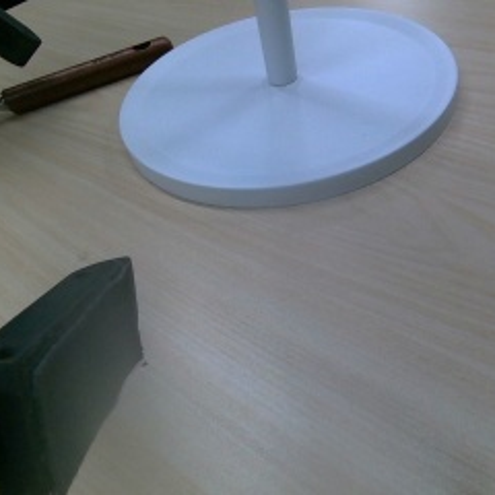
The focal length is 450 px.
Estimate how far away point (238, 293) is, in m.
0.188
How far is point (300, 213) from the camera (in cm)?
21.3
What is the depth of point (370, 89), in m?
0.256
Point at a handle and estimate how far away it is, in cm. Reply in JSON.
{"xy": [110, 67], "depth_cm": 32.8}
